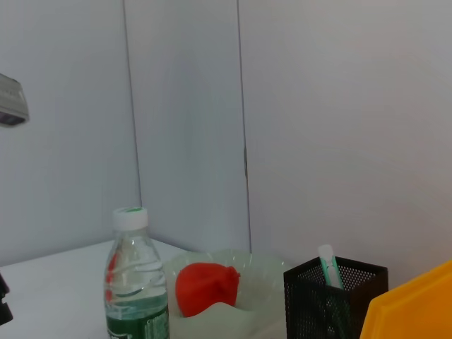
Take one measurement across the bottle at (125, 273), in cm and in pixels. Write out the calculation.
True size ≈ 5.6 cm
Opposite edges: (104, 274), (163, 272)
Size in pixels = √((163 − 104)² + (274 − 272)²) = 59 px
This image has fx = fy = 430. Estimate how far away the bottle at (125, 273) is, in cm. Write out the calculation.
Distance from the camera = focal length × true size ÷ size in pixels = 430 × 5.6 ÷ 59 = 40.8 cm
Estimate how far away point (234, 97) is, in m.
0.69
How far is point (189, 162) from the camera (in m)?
0.82
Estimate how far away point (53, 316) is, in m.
0.60
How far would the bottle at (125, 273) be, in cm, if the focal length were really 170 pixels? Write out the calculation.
Distance from the camera = focal length × true size ÷ size in pixels = 170 × 5.6 ÷ 59 = 16.1 cm
